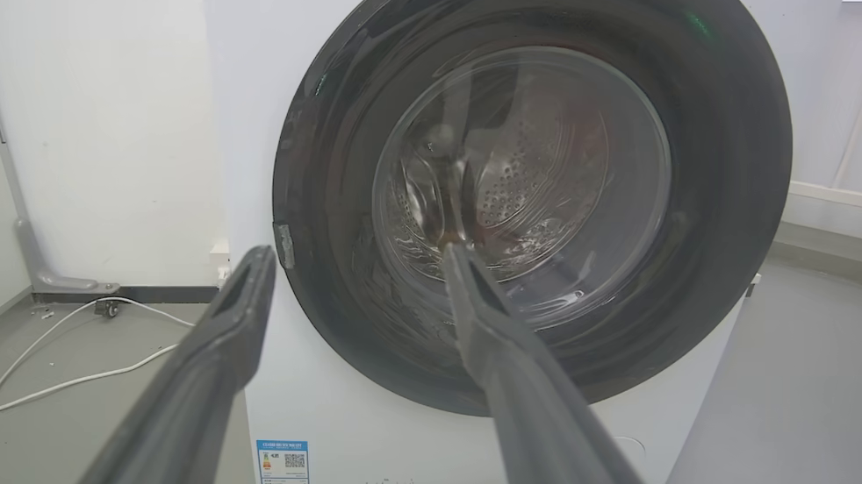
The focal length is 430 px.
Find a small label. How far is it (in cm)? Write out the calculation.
Location: (284, 454)
Edge pixels: (260, 468), (308, 466)
Apparent span = √((308 - 260)² + (468 - 466)²) = 48 px
Physical span ≈ 6.9 cm
Distance from the camera = focal length · physical span / apparent span = 430 · 6.9 / 48 = 61.8 cm
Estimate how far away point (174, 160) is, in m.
1.05
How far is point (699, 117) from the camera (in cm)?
39.0
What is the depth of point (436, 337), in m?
0.50
